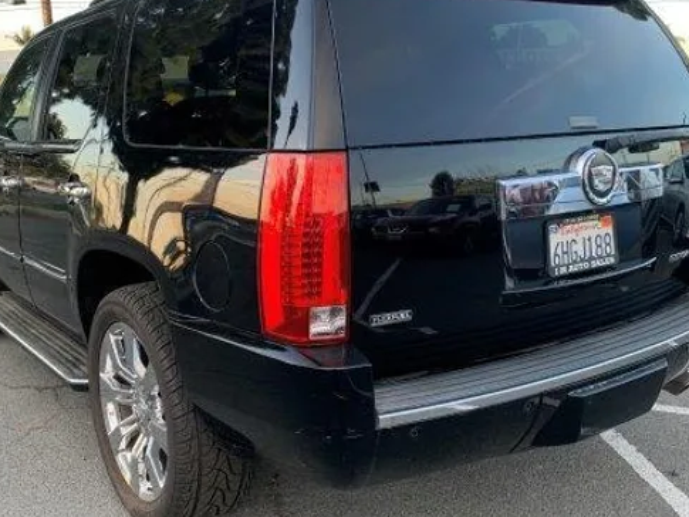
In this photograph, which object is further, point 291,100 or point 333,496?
point 333,496

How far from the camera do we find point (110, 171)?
292 centimetres

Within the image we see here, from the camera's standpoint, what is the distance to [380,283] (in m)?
2.26

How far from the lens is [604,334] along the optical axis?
2814 mm

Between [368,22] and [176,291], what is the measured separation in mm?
987

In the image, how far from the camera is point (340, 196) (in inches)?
85.1

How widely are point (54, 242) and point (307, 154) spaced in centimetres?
173

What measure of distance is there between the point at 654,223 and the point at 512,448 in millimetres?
1001

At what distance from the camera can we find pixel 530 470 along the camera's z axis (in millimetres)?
3389

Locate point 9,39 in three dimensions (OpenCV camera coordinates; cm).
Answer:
(-2770, -1813, 6694)

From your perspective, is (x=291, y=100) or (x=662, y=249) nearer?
(x=291, y=100)

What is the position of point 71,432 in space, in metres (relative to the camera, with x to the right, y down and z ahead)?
(-1.28, 0.82, 3.81)

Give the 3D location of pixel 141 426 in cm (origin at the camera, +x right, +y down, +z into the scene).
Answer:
(-74, 61, 295)

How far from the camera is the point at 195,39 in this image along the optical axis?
8.61ft

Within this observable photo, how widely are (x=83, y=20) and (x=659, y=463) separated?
3.13 meters

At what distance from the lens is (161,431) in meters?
2.80

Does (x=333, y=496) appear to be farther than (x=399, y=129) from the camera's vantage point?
Yes

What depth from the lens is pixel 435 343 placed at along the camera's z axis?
2.42 m

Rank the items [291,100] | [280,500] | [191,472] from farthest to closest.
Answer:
[280,500] > [191,472] > [291,100]

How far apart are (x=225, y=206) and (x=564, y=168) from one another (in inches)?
41.7

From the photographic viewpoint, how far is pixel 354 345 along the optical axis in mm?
2250

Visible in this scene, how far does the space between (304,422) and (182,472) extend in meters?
0.70

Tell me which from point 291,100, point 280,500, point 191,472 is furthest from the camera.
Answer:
point 280,500
